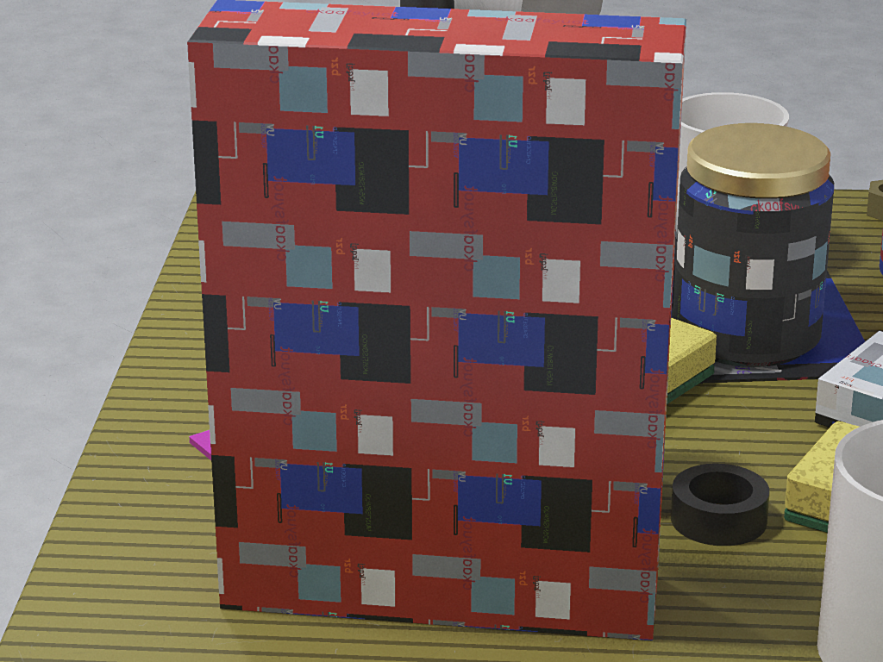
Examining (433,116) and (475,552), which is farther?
(475,552)

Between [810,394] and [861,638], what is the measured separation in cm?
27.8

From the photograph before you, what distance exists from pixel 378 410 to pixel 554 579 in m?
0.115

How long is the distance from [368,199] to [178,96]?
8.674 ft

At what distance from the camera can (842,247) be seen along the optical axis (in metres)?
1.388

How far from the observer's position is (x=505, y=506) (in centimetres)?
97.9

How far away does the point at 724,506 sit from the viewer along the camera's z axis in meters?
1.071

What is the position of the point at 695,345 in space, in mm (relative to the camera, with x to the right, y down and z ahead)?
(142, 8, 1207)

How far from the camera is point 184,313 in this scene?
4.285 feet

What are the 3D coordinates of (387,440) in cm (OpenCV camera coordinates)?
(-2.4, 4.9, 97.1)

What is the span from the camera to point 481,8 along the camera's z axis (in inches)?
51.22

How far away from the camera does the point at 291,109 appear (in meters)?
0.905

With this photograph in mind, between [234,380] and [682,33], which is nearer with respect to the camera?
[682,33]

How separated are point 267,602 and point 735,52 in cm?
280.8

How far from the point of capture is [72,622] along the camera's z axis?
101.6cm

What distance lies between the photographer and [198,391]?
121.8 cm

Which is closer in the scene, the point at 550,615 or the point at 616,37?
the point at 616,37
